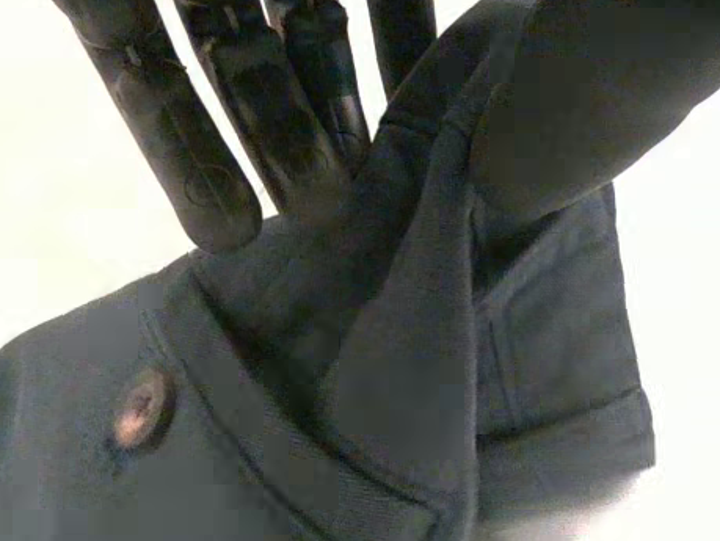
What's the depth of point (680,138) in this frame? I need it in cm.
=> 41.1 centimetres.
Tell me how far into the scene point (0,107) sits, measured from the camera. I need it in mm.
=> 460 millimetres.
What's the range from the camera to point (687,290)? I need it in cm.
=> 29.9 centimetres.
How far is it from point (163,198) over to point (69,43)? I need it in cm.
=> 13.5 centimetres.
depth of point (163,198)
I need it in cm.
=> 51.5 centimetres.
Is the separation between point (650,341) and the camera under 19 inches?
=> Yes.
